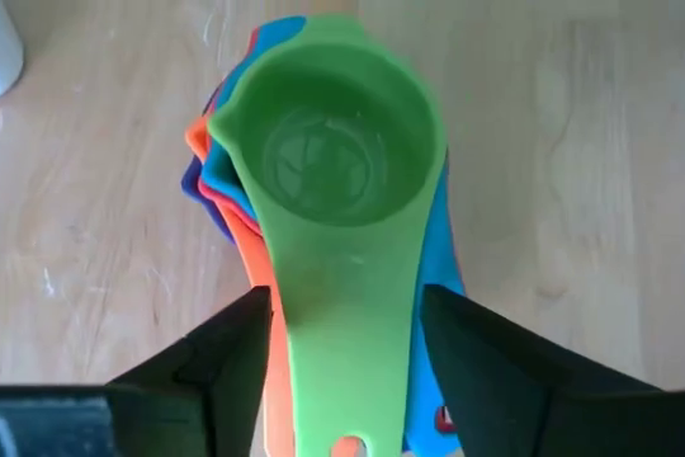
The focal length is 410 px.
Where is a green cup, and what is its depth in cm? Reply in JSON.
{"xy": [326, 127], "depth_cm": 13.7}
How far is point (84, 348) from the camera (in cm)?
16.9
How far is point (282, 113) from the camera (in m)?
0.13
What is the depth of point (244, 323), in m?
0.08
